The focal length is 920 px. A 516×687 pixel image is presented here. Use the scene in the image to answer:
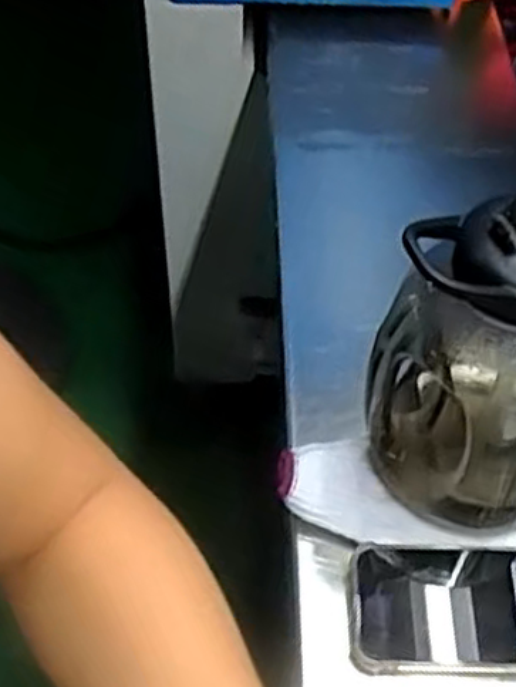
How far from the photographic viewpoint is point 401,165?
70.5 cm

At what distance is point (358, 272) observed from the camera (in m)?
0.662

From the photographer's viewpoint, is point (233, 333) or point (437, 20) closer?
point (437, 20)

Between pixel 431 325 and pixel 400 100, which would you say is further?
pixel 400 100

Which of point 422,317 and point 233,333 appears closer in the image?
point 422,317

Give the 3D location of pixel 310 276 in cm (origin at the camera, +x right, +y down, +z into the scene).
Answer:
(3.8, -4.7, 66.2)

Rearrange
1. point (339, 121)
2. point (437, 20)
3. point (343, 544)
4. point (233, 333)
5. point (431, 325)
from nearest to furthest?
point (431, 325) < point (343, 544) < point (339, 121) < point (437, 20) < point (233, 333)

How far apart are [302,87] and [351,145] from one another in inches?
2.66

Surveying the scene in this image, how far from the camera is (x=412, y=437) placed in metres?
0.562

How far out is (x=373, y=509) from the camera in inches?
20.93

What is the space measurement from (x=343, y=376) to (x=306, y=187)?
17.7 cm

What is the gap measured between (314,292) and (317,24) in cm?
25.0

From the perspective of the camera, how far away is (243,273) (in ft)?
3.310

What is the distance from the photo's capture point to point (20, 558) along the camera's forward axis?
0.322m

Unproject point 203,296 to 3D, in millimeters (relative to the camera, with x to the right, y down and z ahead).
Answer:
(-62, -53, 1073)

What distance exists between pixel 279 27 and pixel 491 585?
0.537 m

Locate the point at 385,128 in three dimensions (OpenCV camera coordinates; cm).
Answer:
(9.9, -16.4, 72.3)

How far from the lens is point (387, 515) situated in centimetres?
52.9

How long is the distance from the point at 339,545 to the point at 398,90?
15.42 inches

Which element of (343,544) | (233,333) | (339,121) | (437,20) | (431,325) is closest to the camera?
(431,325)

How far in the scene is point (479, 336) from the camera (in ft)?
1.455

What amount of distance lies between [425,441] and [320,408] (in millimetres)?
69

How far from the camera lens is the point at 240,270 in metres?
1.010
